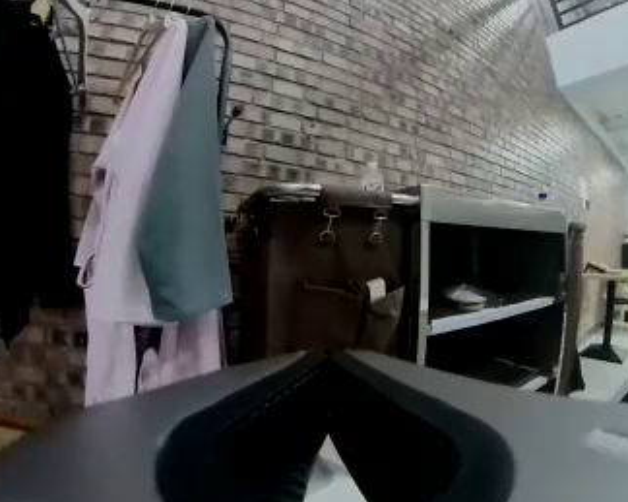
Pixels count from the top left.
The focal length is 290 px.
Query: Say the depth of point 287,223. Use centimeters.
Result: 53.5 cm
Query: Which one is closer to the lens, point 497,37 or point 185,117, in this image?
Result: point 185,117
Query: How far away does point 103,268 sit from the point where this was shot? Use centimeters.
Result: 34.6 cm
Query: Distance between point 185,117 and point 287,223 please
Use centimeters.
Result: 25.3 cm
Query: Point 431,173 and point 245,225: which one is nearer to the camera?
Result: point 245,225
Query: the depth at point 537,128? Use centimeters.
Result: 178.4 cm
Query: Length of the straight line joining point 537,128 and point 103,268? Use centimeters.
Result: 264.8 cm
Query: how far point 431,173 from point 497,37
Use centimeters.
Result: 146.6 cm
